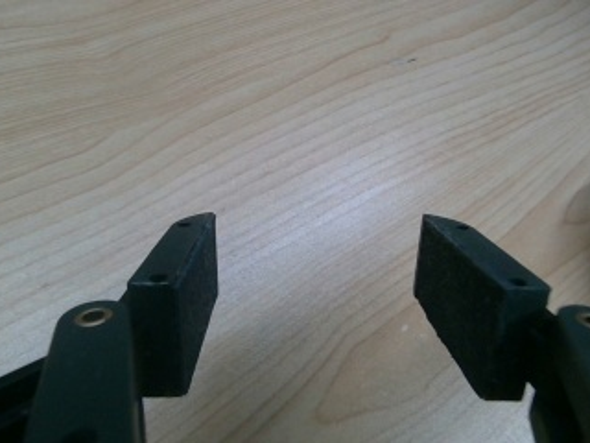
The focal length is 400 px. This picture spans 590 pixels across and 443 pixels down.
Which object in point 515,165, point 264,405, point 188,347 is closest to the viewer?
point 188,347

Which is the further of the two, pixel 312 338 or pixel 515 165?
pixel 515 165

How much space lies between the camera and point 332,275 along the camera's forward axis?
5.60 inches

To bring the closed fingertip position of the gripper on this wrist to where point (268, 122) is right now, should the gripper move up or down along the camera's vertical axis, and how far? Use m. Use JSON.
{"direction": "up", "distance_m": 0.051}

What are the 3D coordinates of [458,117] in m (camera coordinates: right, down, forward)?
(0.078, -0.050, 0.194)

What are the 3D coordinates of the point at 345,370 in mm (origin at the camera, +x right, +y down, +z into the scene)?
(16, 47, 126)

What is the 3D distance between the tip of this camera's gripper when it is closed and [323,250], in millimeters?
34

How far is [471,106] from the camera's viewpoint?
20.0cm

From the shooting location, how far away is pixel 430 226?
9.7 cm

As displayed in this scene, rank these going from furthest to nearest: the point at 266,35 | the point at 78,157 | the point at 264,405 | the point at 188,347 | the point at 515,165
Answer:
the point at 266,35 > the point at 515,165 > the point at 78,157 > the point at 264,405 > the point at 188,347

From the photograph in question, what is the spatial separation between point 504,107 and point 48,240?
8.28 inches

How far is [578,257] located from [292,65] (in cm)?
15.0

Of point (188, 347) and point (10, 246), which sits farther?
point (10, 246)

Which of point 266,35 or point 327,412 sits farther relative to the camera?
point 266,35

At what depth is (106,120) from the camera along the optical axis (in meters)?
0.165

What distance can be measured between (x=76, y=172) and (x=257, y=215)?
0.071 metres

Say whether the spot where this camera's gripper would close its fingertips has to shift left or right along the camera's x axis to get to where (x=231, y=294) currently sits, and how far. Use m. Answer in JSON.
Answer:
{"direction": "left", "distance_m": 0.026}

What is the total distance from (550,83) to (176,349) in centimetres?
23.6

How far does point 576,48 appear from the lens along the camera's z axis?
0.783 feet

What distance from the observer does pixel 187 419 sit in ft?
0.370

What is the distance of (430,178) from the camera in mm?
172

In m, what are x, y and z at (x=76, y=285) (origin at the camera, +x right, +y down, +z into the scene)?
(-0.072, 0.021, 0.128)

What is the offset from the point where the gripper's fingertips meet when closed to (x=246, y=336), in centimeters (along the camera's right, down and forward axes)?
(-2.1, 2.9, 1.3)

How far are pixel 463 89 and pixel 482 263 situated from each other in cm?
15.6

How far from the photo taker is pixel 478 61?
0.220 m

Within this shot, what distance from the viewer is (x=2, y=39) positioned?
182 mm

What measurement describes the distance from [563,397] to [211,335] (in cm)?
9.3
